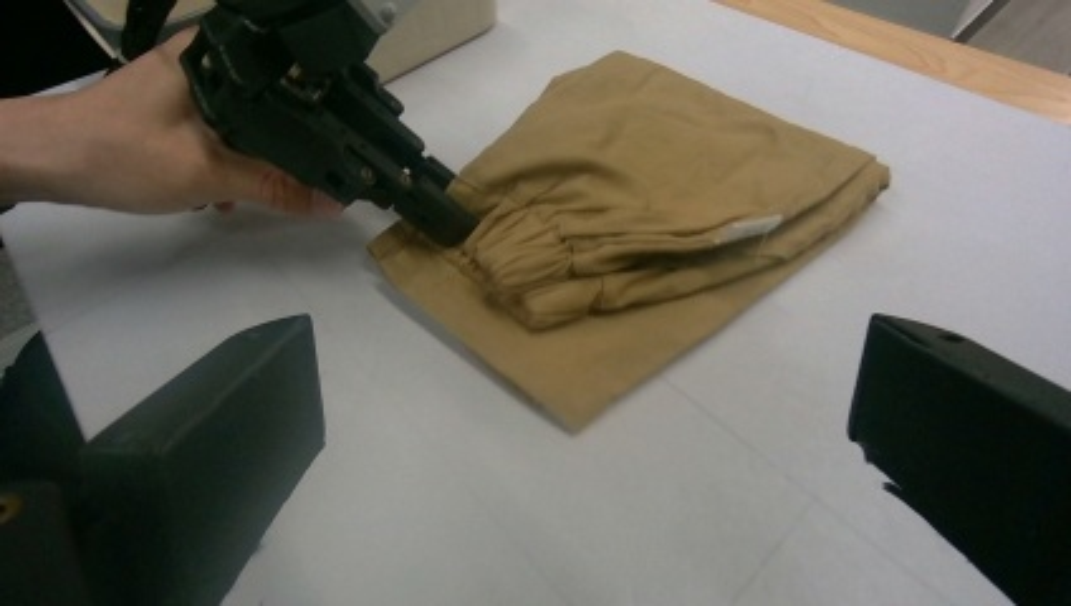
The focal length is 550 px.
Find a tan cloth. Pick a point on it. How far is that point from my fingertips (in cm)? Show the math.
Where the fingertips would meet: pixel (577, 344), depth ≈ 11.2 cm
Tan cloth: pixel (655, 195), depth ≈ 27.5 cm
Forward = object depth - fingertip depth = 27.5 - 11.2 = 16.3 cm
Right of the fingertips ≈ 5.2 cm
Down from the fingertips ≈ -6.3 cm
Total distance = √(forward² + right² + down²) = √(16.3² + 5.2² + (-6.3)²) = 18.2 cm
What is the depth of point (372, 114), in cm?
25.0
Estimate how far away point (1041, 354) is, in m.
0.230
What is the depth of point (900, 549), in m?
0.190
